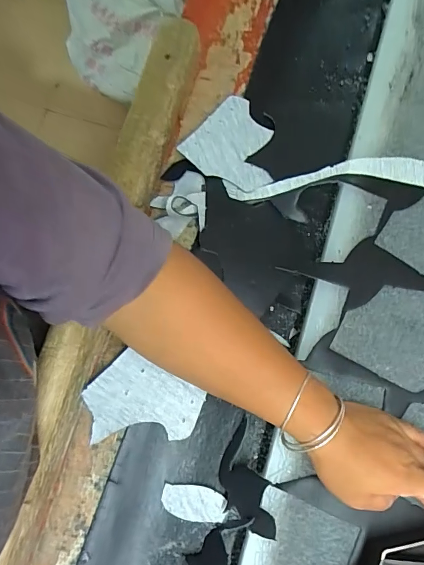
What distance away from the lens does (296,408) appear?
0.988 feet

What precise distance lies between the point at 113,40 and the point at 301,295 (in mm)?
1290

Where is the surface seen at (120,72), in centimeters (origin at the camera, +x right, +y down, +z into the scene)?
(-27.3, -64.7, 141.5)

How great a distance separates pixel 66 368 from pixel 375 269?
1.040 ft

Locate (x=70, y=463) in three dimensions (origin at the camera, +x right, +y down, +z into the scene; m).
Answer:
(-0.134, 0.180, 0.379)

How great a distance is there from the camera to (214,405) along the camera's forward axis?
402 millimetres

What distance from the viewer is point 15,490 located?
0.837 feet

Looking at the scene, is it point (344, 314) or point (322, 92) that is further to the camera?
point (322, 92)

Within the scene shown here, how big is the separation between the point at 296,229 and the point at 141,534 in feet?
1.184

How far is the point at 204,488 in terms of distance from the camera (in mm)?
372

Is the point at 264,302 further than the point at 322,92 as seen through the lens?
No

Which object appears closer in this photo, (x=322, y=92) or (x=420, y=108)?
(x=420, y=108)

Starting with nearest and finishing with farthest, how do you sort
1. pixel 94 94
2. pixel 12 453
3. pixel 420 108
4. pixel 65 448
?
1. pixel 12 453
2. pixel 65 448
3. pixel 420 108
4. pixel 94 94

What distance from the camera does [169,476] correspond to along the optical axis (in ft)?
1.244

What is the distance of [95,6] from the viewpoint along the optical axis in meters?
1.345

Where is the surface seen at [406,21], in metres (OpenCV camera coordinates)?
(0.236, -0.302, 0.488)

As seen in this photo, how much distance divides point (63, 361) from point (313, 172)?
32.1 cm

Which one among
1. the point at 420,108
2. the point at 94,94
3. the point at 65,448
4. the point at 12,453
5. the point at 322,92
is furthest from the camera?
the point at 94,94

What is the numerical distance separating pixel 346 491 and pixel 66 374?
26.8 cm

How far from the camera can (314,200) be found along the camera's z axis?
1.486 feet

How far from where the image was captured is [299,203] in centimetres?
45.7

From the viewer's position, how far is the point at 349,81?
1.664 ft

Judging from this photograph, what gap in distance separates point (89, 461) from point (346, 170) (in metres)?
0.402
